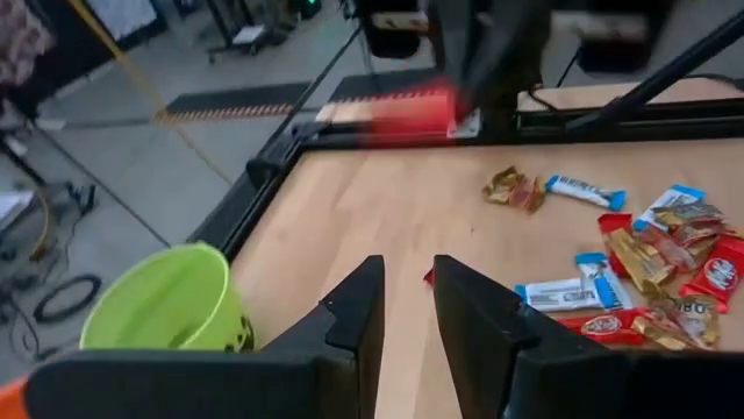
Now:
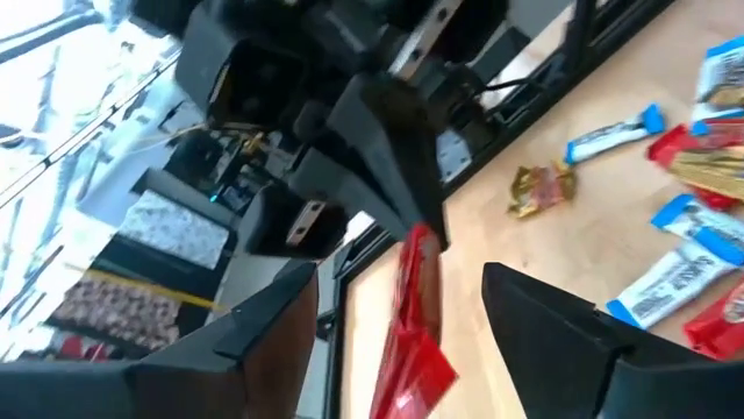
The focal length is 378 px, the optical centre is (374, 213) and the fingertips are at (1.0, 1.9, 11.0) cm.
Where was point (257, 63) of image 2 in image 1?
out of view
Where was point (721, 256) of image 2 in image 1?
[600, 297]
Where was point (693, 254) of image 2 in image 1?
[587, 287]
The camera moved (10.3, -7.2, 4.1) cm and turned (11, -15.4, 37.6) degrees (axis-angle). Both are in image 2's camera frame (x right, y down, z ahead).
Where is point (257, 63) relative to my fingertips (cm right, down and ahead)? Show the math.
Same point in image 1: out of view, so can't triangulate
Estimated depth ~ 16.4 cm
Right of the camera = (x - centre x) * depth / focal length = (257 - 374) * 16.4 / 378 = -5.1 cm
Down from the camera = (y - centre y) * depth / focal length = (63 - 213) * 16.4 / 378 = -6.5 cm
From the fingertips = (right, down, depth) - fingertips = (-5.1, -6.5, 16.4) - (1.0, 1.9, 11.0) = (-6.1, -8.4, 5.4) cm
Between the fingers? no
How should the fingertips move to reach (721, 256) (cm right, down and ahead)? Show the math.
Same point in image 1: (600, 297)
Lens distortion: small
Corrected for the turn = (600, 297) rotated by (-11, 15.4, -37.6) degrees = (804, 160)
Parallax in y = 160 - 256 = -96 px
Pixels from centre = 160 - 213 = -53 px
Depth = (focal length * move down - pixels from centre * move ahead) / parallax = (378 * (-7.2) - (-53) * 4.1) / (-96) = (-2721.6 - (-217.3)) / (-96) = -2504.3 / (-96) = 26.1 cm
Right of the camera ~ 24.3 cm
Down from the camera ~ 3.0 cm
From the fingertips = (right, down, depth) - fingertips = (24.3, 3.0, 26.1) - (1.0, 1.9, 11.0) = (23.3, 1.1, 15.1) cm
Between the fingers? no
